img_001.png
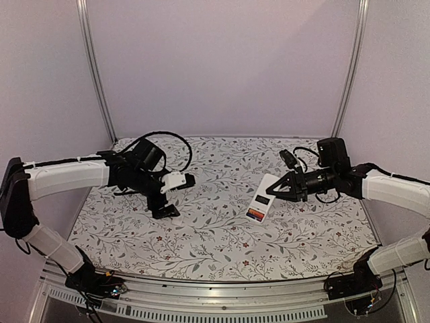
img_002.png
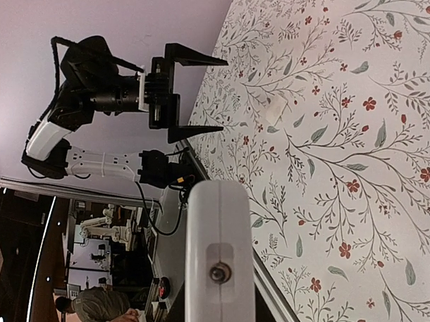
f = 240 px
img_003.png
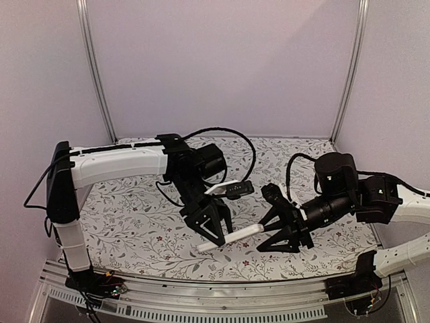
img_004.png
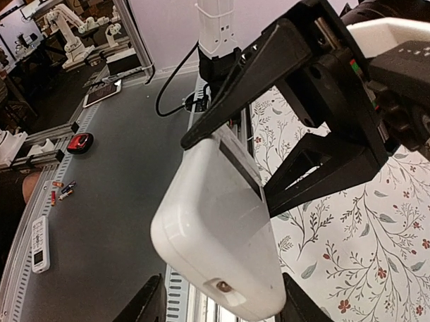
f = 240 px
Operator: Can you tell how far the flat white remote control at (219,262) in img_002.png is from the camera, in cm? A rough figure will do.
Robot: 5
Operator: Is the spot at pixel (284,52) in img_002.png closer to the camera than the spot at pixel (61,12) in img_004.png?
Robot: yep
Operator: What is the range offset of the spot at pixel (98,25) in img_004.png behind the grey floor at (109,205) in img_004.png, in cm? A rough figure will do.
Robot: 49
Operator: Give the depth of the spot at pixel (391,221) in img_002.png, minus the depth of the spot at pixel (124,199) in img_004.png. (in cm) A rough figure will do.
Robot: -25
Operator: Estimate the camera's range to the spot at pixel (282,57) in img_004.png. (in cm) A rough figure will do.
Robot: 10
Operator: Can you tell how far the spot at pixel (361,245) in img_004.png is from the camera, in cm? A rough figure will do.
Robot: 29
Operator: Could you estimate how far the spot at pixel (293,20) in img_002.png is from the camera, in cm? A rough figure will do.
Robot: 37
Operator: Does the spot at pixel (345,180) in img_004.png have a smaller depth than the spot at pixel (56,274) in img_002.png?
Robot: yep
